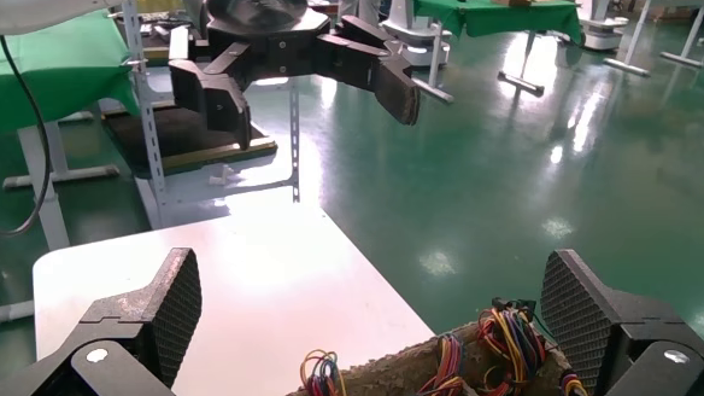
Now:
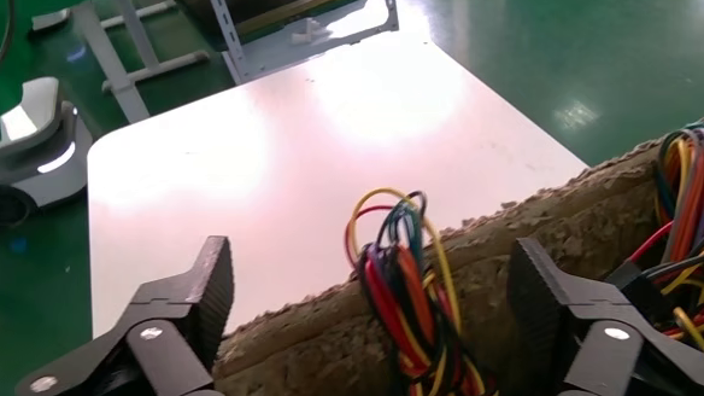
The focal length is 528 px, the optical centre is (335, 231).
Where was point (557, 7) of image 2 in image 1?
[425, 182]
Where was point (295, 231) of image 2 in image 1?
[217, 354]
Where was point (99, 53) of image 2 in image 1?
[32, 167]
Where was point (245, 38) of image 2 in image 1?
[167, 172]
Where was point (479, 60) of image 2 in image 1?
[360, 215]
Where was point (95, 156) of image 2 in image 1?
[41, 270]
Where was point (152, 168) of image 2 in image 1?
[94, 287]
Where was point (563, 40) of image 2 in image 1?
[428, 209]
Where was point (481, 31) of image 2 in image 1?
[365, 191]
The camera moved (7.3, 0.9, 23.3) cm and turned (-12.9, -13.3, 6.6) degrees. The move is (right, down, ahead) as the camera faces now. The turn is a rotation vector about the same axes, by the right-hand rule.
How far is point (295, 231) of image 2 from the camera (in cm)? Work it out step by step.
Match in image 1: (217, 354)
Lens distortion: small
Corrected for the turn = (217, 354) rotated by (12.9, 13.3, -6.6) degrees = (351, 237)
Disparity in x = 351 - 295 = 56 px
Pixels from centre = 351 - 335 = 16 px
Depth = (focal length * move right - pixels from centre * move ahead) / disparity = (528 * 7.3 - 16 * 23.3) / 56 = (3854.4 - 372.8) / 56 = 3481.6 / 56 = 62.2 cm
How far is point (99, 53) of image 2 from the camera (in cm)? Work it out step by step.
Match in image 1: (32, 167)
Lens distortion: small
Corrected for the turn = (32, 167) rotated by (12.9, 13.3, -6.6) degrees = (157, 81)
Disparity in x = 157 - 99 = 58 px
Pixels from centre = 157 - 335 = -178 px
Depth = (focal length * move right - pixels from centre * move ahead) / disparity = (528 * 7.3 - (-178) * 23.3) / 58 = (3854.4 - (-4147.4)) / 58 = 8001.8 / 58 = 138.0 cm
